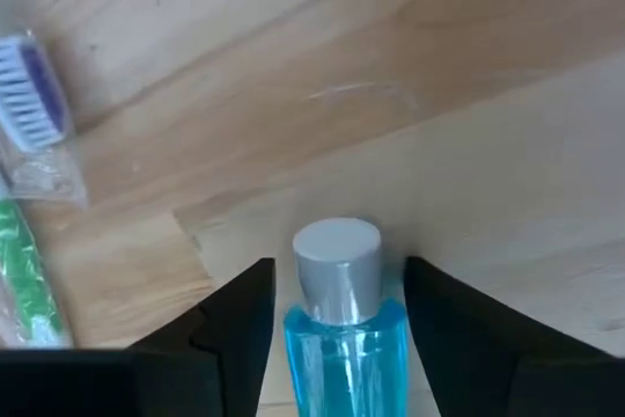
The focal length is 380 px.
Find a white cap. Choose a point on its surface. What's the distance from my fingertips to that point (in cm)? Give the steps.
Where the fingertips would meet: pixel (340, 274), depth ≈ 10.9 cm
White cap: pixel (339, 242), depth ≈ 9.3 cm
Ahead = object depth − fingertip depth = 9.3 − 10.9 = -1.6 cm
Right of the fingertips ≈ -0.2 cm
Down from the fingertips ≈ -1.1 cm
Total distance = √(ahead² + right² + down²) = √((-1.6)² + (-0.2)² + (-1.1)²) = 2.0 cm
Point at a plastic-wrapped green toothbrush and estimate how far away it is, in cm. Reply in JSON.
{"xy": [43, 331], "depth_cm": 15.2}
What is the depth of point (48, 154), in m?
0.116
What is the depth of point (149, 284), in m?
0.132
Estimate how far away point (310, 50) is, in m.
0.085
